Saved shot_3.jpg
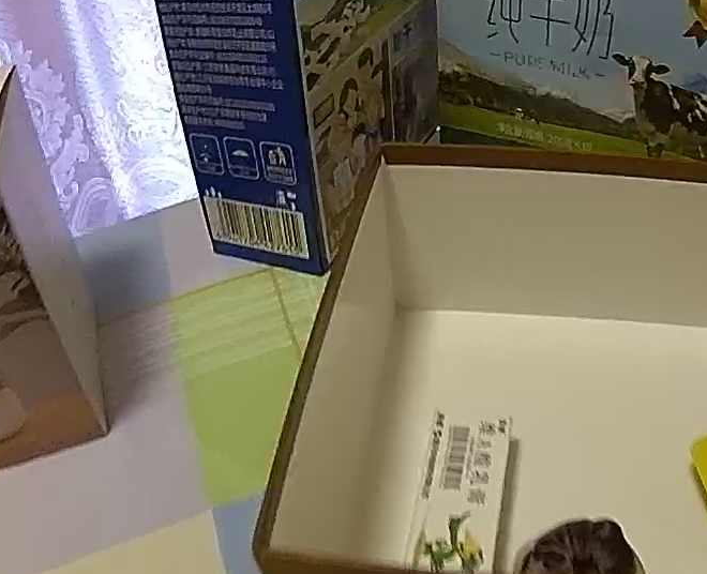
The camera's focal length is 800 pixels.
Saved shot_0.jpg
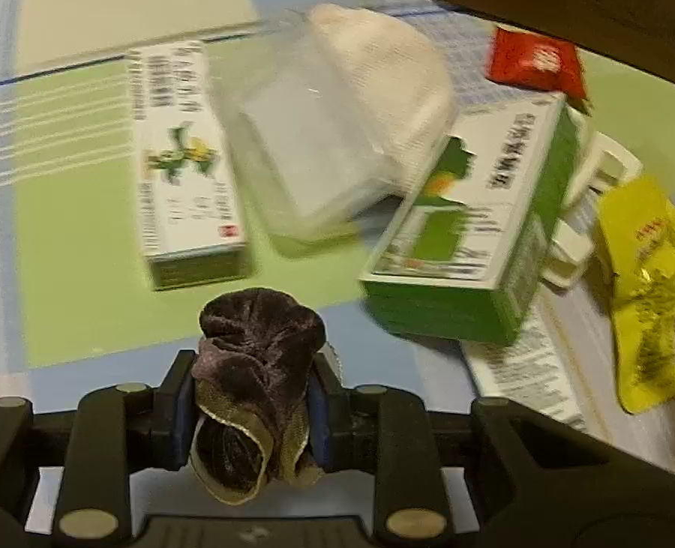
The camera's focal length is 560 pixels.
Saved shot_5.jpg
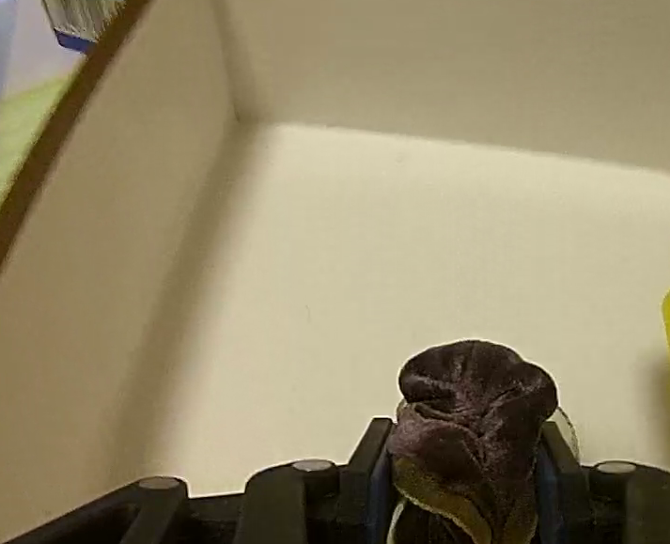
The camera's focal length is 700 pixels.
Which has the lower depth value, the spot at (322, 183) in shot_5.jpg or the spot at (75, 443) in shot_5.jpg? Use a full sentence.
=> In the comparison between the spot at (322, 183) in shot_5.jpg and the spot at (75, 443) in shot_5.jpg, the closer to the camera is the spot at (75, 443) in shot_5.jpg.
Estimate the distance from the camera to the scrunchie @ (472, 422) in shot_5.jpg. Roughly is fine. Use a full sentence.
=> The camera's distance to the scrunchie @ (472, 422) in shot_5.jpg comes out to 5 inches.
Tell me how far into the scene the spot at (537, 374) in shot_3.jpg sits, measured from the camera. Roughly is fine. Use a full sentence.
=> The depth of the spot at (537, 374) in shot_3.jpg is 17 inches.
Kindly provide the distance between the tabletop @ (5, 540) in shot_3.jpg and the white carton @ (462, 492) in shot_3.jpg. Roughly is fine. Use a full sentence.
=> The actual distance between the tabletop @ (5, 540) in shot_3.jpg and the white carton @ (462, 492) in shot_3.jpg is close to 10 inches.
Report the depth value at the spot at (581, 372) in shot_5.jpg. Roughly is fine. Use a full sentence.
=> The camera depth at the spot at (581, 372) in shot_5.jpg is 10 inches.
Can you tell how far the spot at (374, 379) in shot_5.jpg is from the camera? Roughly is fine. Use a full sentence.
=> Seen from the camera, the spot at (374, 379) in shot_5.jpg lies at a depth of 10 inches.
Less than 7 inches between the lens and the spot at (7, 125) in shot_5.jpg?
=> no
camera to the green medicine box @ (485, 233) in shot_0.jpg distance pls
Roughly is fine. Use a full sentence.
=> The picture puts the green medicine box @ (485, 233) in shot_0.jpg at a depth of 7 inches.
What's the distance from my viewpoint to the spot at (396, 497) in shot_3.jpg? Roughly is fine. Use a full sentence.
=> From the lens, the spot at (396, 497) in shot_3.jpg is about 15 inches away.
